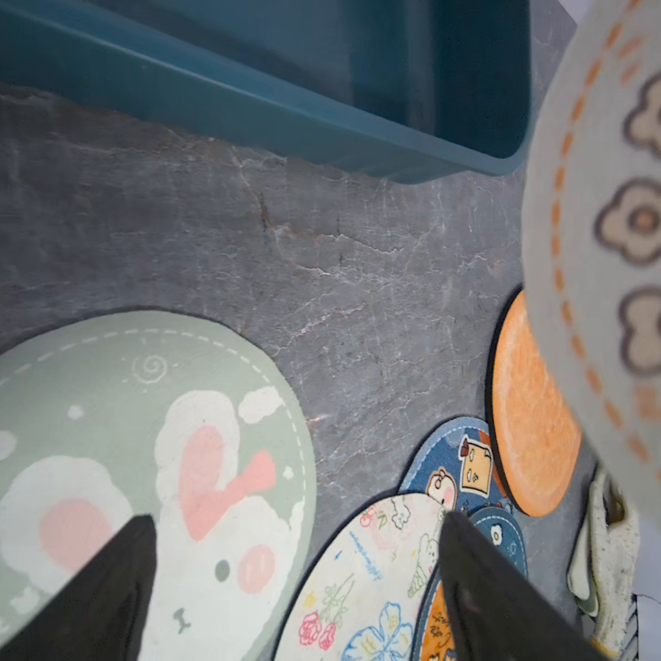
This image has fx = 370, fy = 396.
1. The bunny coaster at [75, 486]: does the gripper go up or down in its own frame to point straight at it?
Down.
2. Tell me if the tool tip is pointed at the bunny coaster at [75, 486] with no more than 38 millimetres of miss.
No.
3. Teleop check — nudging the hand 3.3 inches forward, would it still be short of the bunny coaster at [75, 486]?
No.
